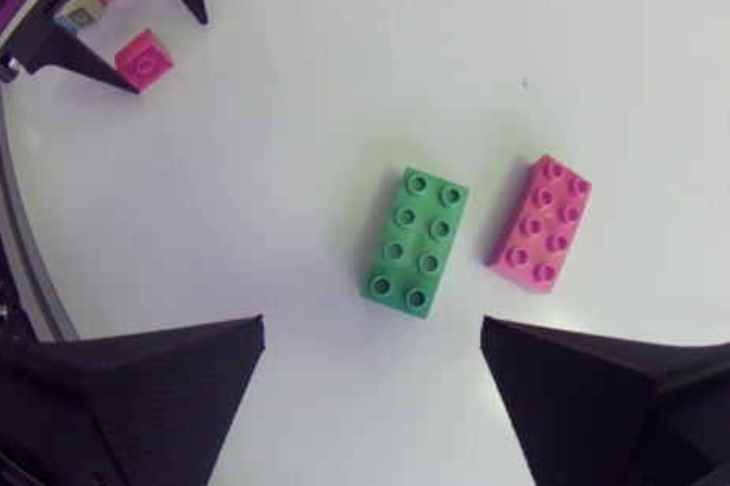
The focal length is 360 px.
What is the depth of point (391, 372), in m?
0.167
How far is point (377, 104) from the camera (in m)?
0.189
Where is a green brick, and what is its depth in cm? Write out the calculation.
Location: (430, 198)
Edge pixels: (392, 308), (439, 178)
Apparent span = √((439 - 392)² + (308 - 178)²) = 138 px
True span ≈ 6.3 cm
Distance from the camera = focal length · true span / apparent span = 360 · 6.3 / 138 = 16.4 cm
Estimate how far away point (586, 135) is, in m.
0.183
